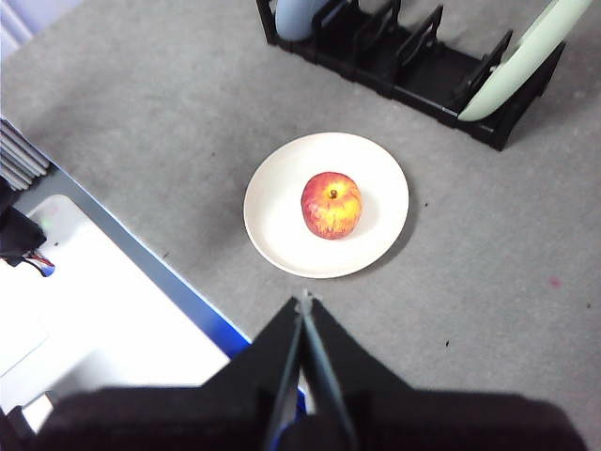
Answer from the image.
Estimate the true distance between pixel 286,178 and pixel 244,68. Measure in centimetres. 23.0 centimetres.
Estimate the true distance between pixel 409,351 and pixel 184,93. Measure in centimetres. 50.0 centimetres.
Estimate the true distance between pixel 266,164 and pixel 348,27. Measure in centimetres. 27.2 centimetres.
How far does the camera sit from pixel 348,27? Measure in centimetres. 64.9 centimetres.
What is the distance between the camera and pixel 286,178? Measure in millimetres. 550 millimetres.
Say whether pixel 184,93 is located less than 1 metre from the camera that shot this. Yes.
